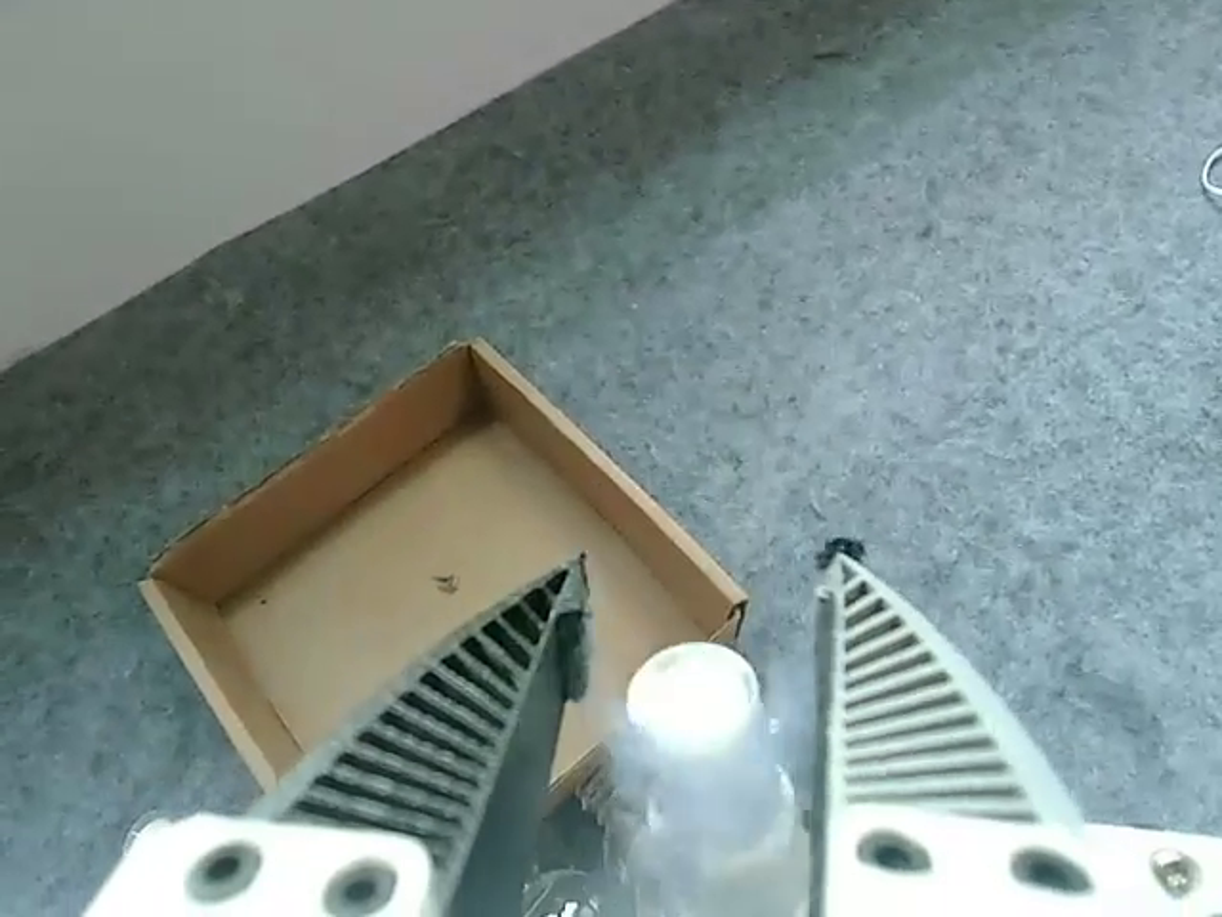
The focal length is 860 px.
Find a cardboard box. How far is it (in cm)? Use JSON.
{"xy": [461, 486], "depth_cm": 36.0}
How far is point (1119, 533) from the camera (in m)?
0.327
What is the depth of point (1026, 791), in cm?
8.3
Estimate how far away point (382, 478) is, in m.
0.362
